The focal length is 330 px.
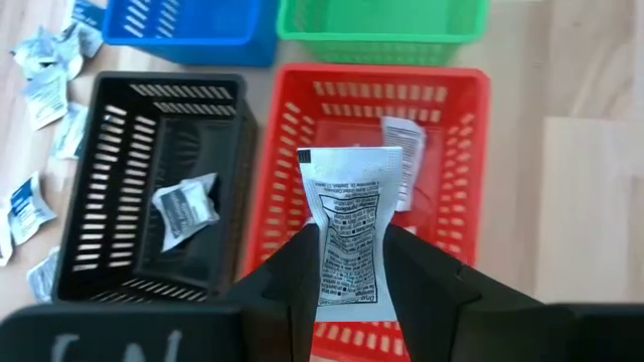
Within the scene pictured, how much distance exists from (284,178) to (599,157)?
0.19 m

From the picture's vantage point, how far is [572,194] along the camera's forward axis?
20.0 cm

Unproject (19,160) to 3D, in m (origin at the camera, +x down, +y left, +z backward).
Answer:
(-0.022, 0.281, -0.297)

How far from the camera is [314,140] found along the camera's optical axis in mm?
231

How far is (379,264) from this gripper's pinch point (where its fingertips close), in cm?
1.2

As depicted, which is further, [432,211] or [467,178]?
[432,211]

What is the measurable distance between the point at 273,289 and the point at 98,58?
32.9 cm

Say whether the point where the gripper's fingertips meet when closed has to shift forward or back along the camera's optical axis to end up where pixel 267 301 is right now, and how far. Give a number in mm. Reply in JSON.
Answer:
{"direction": "back", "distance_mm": 51}

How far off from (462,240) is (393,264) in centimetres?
8.2

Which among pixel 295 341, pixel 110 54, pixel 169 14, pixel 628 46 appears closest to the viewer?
pixel 295 341

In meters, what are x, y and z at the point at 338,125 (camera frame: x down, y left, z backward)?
(-0.041, -0.010, -0.230)

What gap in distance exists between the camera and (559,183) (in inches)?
7.94

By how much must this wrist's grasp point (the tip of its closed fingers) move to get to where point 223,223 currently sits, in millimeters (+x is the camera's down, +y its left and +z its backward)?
(4, 69, -80)

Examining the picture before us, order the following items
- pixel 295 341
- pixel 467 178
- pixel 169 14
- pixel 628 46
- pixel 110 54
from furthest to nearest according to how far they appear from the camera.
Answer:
pixel 110 54
pixel 169 14
pixel 628 46
pixel 467 178
pixel 295 341

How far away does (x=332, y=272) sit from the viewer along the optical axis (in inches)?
4.32

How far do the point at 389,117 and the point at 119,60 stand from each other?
0.803 feet

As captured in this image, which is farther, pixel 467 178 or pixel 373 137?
pixel 373 137

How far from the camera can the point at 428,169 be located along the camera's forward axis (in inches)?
8.45

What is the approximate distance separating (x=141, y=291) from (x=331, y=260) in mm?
185

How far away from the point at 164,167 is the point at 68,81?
13.9cm

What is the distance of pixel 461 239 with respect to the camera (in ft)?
0.53

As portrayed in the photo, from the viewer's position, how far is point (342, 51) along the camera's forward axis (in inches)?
8.04

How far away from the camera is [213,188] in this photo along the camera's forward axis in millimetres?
245

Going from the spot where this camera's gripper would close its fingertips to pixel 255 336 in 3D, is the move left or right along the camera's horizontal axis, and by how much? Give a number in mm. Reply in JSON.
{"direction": "left", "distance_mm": 19}

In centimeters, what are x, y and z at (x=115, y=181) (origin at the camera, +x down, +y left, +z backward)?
(-0.2, 15.1, -23.3)

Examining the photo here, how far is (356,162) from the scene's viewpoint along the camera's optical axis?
0.322 ft
